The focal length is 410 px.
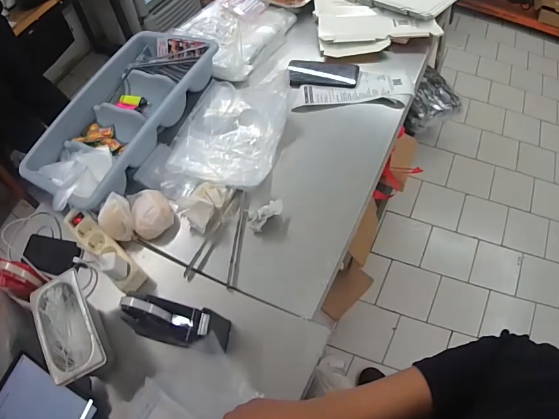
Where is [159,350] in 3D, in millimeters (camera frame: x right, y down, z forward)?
(-218, 254, 679)

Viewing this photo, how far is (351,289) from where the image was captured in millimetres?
1373

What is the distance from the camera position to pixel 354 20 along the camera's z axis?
101.2 cm

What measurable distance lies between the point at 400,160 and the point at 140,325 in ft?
3.52

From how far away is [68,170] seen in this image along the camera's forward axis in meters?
0.78

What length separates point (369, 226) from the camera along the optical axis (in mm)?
1345

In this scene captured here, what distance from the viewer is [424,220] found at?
1633mm

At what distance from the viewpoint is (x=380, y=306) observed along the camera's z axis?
1.46 meters

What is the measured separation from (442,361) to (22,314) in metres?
0.66

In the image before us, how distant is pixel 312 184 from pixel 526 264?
1171 millimetres

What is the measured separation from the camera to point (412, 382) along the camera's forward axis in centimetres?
32.2

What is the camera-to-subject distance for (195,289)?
0.69 meters

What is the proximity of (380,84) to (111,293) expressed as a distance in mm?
721

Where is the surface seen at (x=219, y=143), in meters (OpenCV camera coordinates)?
(-0.129, -0.138, 0.856)

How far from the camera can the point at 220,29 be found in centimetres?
105.2

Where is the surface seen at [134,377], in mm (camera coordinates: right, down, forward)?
(-260, 299, 643)

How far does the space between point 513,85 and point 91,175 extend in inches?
85.30
